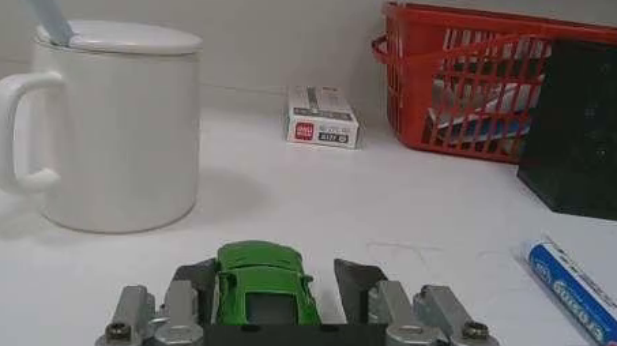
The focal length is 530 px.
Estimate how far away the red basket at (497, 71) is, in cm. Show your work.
Actual size ~ 12.0 cm
Opposite edges: (486, 160), (505, 14)
Size in pixels = sqrt((505 - 486)**2 + (160 - 14)**2) = 147 px
Distance from the camera = focal length * actual size / size in pixels = 530 * 12.0 / 147 = 43.3 cm
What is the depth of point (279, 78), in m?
0.612
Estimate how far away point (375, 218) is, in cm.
31.3
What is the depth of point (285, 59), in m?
0.604
